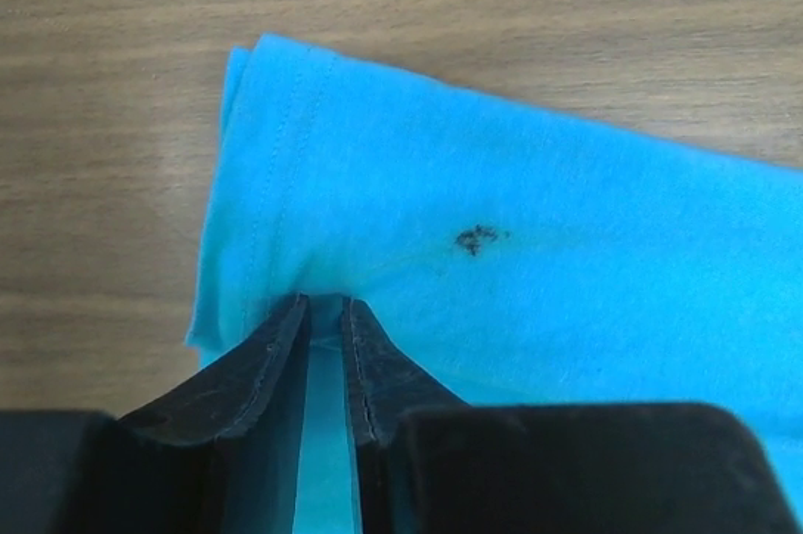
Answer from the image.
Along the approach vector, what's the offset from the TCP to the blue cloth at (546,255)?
8 mm
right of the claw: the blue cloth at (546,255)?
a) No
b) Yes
b)
